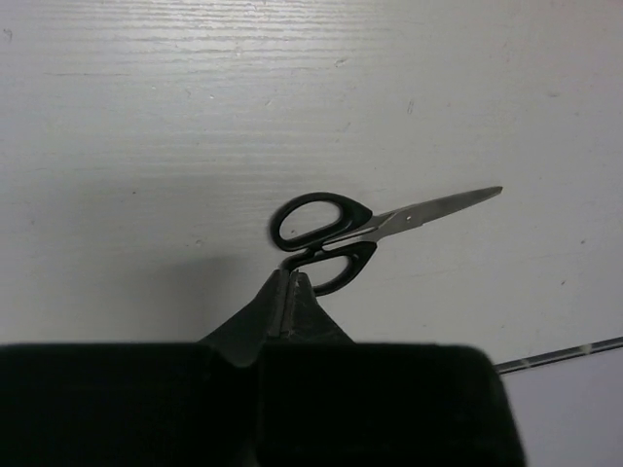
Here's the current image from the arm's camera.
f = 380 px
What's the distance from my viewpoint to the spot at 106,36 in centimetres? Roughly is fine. ~17 cm
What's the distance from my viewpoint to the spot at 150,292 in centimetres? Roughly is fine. ~22 cm
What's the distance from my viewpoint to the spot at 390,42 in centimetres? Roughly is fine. ~21 cm
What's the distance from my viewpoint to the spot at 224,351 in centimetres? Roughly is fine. ~7 cm
